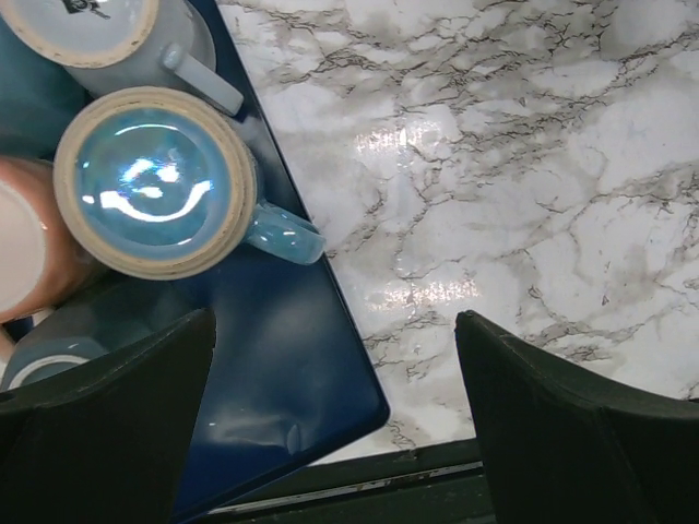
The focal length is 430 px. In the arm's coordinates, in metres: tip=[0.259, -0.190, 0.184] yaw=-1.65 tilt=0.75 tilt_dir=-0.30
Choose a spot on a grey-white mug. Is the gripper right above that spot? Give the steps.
Grey-white mug: pixel (99, 26)
Going straight down, the gripper lands at: (297, 260)
Offset right in the image ≈ -0.092 m
Offset up in the image ≈ 0.118 m
Image right, in the arm's axes = (cos(yaw), sin(yaw)) = (cos(-1.65), sin(-1.65)) = (-0.079, -0.997)
Image up, in the arm's axes = (-sin(yaw), cos(yaw)) = (0.997, -0.079)
Move = offset right * image right + offset up * image up = -0.092 * (-0.079, -0.997) + 0.118 * (0.997, -0.079) = (0.125, 0.082) m
New position = tip + move = (0.259, -0.190) + (0.125, 0.082) = (0.384, -0.108) m
Length of the move = sqrt(0.125^2 + 0.082^2) = 0.149 m
Lined up (within 0.02 m)? 0.149 >= 0.02, so no
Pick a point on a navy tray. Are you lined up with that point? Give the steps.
Navy tray: pixel (274, 382)
Going straight down, the gripper lands at: (297, 260)
Offset right in the image ≈ -0.020 m
Offset up in the image ≈ -0.094 m
Image right, in the arm's axes = (cos(yaw), sin(yaw)) = (cos(-1.65), sin(-1.65)) = (-0.079, -0.997)
Image up, in the arm's axes = (-sin(yaw), cos(yaw)) = (0.997, -0.079)
Move = offset right * image right + offset up * image up = -0.020 * (-0.079, -0.997) + (-0.094) * (0.997, -0.079) = (-0.092, 0.027) m
New position = tip + move = (0.259, -0.190) + (-0.092, 0.027) = (0.167, -0.163) m
Length of the move = sqrt((-0.092)^2 + 0.027^2) = 0.096 m
Lined up (within 0.02 m)? 0.096 >= 0.02, so no
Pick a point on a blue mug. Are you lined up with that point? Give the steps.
Blue mug: pixel (154, 180)
Going straight down, the gripper lands at: (297, 260)
Offset right in the image ≈ -0.069 m
Offset up in the image ≈ 0.051 m
Image right, in the arm's axes = (cos(yaw), sin(yaw)) = (cos(-1.65), sin(-1.65)) = (-0.079, -0.997)
Image up, in the arm's axes = (-sin(yaw), cos(yaw)) = (0.997, -0.079)
Move = offset right * image right + offset up * image up = -0.069 * (-0.079, -0.997) + 0.051 * (0.997, -0.079) = (0.056, 0.065) m
New position = tip + move = (0.259, -0.190) + (0.056, 0.065) = (0.315, -0.125) m
Length of the move = sqrt(0.056^2 + 0.065^2) = 0.086 m
Lined up (within 0.02 m)? 0.086 >= 0.02, so no
